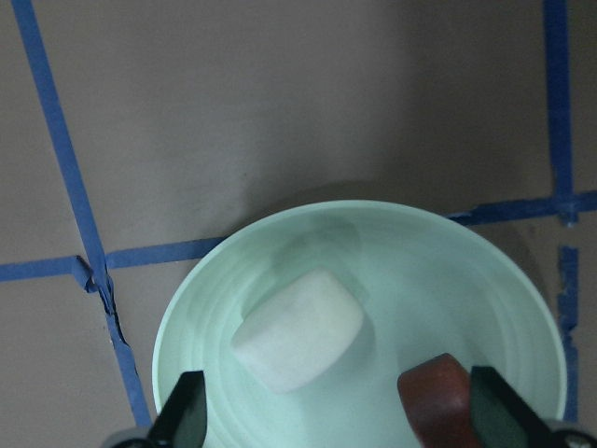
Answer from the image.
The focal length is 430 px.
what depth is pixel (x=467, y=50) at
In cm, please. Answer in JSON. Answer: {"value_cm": 19.5}
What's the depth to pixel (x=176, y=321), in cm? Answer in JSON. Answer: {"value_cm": 21.2}
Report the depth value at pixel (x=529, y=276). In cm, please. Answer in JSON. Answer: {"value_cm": 21.9}
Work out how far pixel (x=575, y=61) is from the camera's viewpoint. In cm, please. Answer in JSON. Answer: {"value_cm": 19.2}
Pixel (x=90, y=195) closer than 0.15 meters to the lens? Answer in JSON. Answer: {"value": false}
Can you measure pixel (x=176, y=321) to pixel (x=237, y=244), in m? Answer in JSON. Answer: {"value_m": 0.051}
